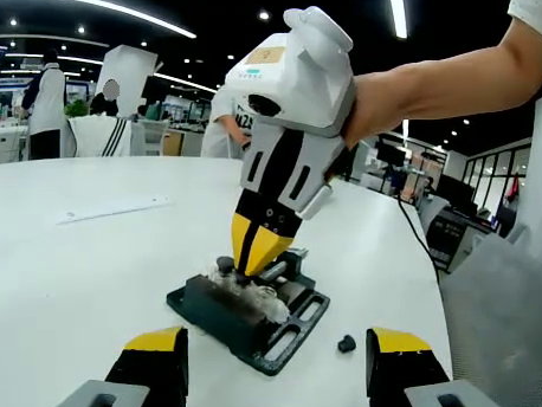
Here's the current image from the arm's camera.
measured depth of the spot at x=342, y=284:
0.367 metres.
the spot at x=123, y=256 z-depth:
0.295 metres.
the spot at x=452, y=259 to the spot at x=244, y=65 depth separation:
2.076 metres.
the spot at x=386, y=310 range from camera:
0.316 metres.
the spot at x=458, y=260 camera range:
2.149 metres.
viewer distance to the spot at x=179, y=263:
0.321 metres.
